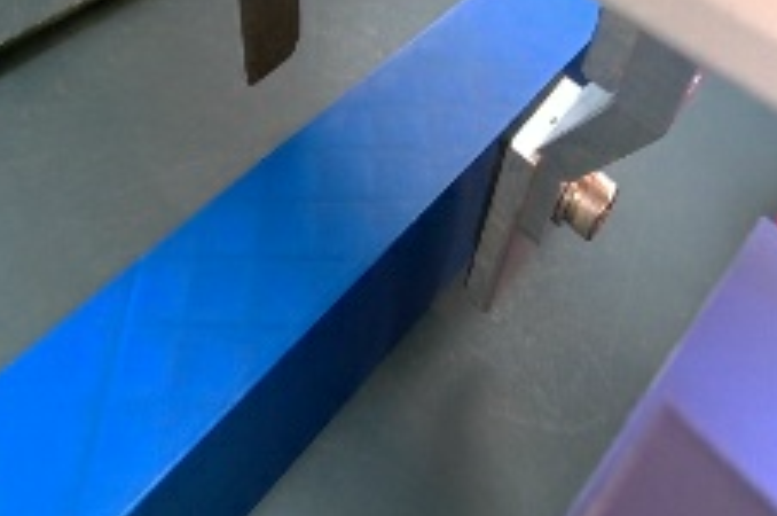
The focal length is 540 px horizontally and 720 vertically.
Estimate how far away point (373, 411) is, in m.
0.140
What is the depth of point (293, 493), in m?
0.130
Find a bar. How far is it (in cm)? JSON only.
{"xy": [283, 331], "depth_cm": 10.9}
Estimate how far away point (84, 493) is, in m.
0.092
